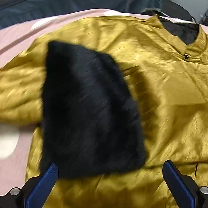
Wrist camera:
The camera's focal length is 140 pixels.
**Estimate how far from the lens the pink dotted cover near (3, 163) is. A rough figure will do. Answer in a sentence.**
From the viewpoint of this photo, the pink dotted cover near (3, 163) is 18 cm away.

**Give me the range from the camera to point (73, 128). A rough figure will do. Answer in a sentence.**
The z-distance from the camera to point (73, 128) is 14 cm.

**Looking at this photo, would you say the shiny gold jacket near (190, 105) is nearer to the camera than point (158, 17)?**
yep

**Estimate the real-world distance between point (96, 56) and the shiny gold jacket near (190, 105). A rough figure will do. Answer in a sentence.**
The 3D distance between point (96, 56) and the shiny gold jacket near (190, 105) comes to 15 cm.

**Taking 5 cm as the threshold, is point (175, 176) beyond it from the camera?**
yep

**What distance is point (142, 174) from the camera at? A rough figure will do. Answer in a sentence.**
In this image, the depth of point (142, 174) is roughly 16 cm.

